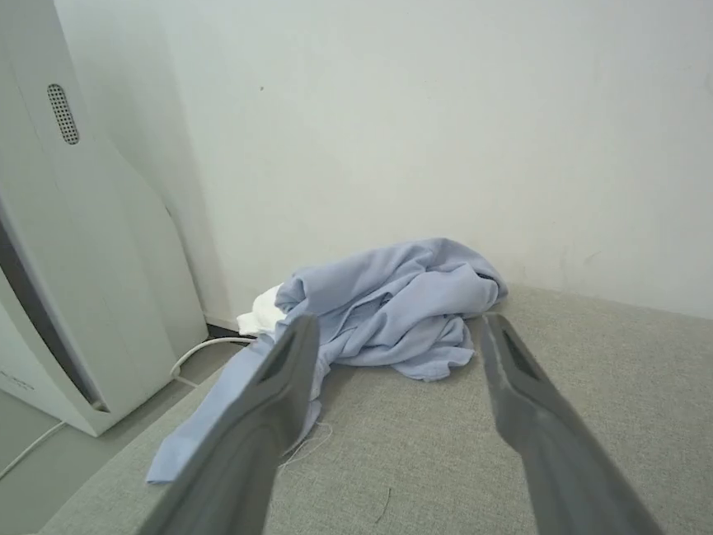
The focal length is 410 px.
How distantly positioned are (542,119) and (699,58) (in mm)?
186

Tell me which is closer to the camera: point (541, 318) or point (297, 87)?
point (541, 318)

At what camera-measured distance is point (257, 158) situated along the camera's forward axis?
0.805 m

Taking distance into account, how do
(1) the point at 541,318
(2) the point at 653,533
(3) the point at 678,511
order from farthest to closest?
1. (1) the point at 541,318
2. (3) the point at 678,511
3. (2) the point at 653,533

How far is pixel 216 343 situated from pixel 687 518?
1045 millimetres

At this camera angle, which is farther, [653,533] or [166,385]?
[166,385]

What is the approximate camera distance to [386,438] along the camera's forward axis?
281 mm

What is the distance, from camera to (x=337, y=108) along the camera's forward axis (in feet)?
2.212

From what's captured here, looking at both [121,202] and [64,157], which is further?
[121,202]

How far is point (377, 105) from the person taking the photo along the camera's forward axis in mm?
637

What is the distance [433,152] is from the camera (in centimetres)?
62.6

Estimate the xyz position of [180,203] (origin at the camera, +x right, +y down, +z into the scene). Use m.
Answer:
(-0.394, -0.144, 0.979)

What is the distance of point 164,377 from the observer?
941 mm

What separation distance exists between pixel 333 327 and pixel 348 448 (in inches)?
3.92

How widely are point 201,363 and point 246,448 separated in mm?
1034

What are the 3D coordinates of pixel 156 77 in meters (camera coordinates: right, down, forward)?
(-0.387, -0.368, 0.842)

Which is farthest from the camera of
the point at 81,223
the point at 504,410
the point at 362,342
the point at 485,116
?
the point at 81,223

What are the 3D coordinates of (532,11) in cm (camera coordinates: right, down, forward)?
(21.7, -32.0, 48.2)

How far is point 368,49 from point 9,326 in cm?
69.2

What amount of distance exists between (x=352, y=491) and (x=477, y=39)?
545 mm

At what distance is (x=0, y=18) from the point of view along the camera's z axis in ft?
1.878

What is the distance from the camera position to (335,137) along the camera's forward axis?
701 mm

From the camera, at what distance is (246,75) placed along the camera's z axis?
2.412 feet
